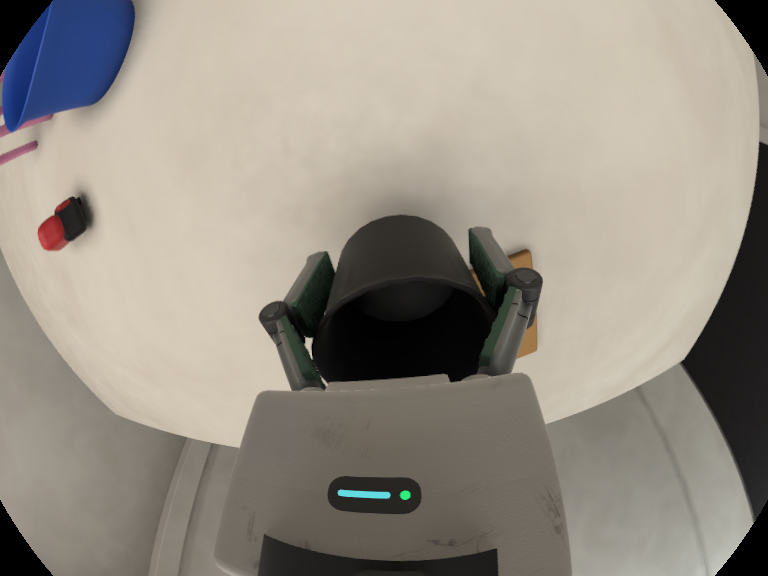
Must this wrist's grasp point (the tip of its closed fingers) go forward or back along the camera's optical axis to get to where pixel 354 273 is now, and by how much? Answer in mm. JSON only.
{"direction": "back", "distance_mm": 36}

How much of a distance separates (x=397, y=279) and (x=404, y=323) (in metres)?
0.116

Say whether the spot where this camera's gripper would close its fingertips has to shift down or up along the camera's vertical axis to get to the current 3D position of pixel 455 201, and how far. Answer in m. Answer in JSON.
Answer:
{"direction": "up", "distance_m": 0.065}

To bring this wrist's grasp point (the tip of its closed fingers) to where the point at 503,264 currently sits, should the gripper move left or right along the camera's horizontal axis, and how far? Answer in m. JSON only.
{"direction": "right", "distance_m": 0.046}

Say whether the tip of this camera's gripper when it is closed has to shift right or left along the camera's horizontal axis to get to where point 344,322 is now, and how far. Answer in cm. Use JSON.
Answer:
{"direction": "left", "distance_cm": 3.5}

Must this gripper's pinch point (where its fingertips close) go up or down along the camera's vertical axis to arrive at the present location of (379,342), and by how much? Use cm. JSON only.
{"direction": "down", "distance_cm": 5.7}

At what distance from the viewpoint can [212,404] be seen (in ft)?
1.552

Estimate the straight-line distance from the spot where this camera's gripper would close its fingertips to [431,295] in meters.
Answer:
0.053

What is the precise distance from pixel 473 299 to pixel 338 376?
9.1 cm

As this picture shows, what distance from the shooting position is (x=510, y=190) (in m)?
0.228

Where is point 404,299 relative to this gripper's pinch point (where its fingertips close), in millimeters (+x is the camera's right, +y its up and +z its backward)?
(7, -26, -41)

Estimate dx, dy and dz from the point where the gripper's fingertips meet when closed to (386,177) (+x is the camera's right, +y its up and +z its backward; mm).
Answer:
(-6, 83, -68)

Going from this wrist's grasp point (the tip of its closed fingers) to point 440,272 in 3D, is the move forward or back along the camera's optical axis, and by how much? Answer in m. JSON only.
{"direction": "back", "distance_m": 0.049}

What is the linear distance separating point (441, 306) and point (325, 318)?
4.61 inches

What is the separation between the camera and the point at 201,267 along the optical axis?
0.275 meters

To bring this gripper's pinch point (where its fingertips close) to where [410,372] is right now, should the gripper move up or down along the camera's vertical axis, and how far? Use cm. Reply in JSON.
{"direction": "down", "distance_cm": 7.3}

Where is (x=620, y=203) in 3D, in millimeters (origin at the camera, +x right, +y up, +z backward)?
(294, 105, -223)

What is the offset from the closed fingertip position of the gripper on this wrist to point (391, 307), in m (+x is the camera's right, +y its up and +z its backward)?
(-0.003, -0.032, -0.045)

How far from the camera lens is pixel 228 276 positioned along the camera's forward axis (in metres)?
0.283

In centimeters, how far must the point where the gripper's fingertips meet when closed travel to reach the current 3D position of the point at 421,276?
6.0
